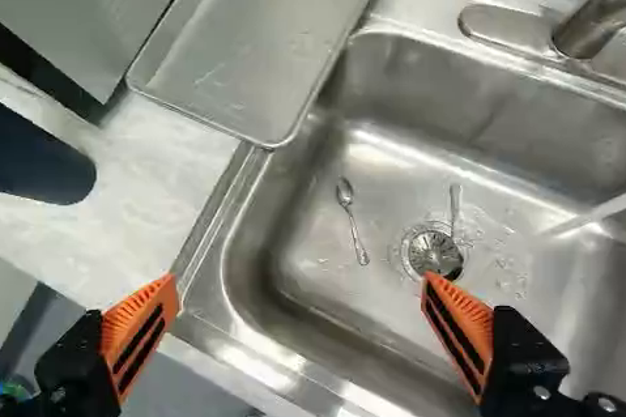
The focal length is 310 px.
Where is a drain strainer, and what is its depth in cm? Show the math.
Location: (429, 249)
Edge pixels: (402, 250), (462, 255)
Size in pixels = sqrt((462 - 402)^2 + (255 - 250)^2) = 60 px
Real size: about 10.1 cm
Depth = focal length * real size / size in pixels = 310 * 10.1 / 60 = 52.2 cm
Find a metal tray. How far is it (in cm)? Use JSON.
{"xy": [239, 55], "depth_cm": 41.0}
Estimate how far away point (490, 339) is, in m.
0.123
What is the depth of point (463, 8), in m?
0.402
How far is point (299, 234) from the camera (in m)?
0.555
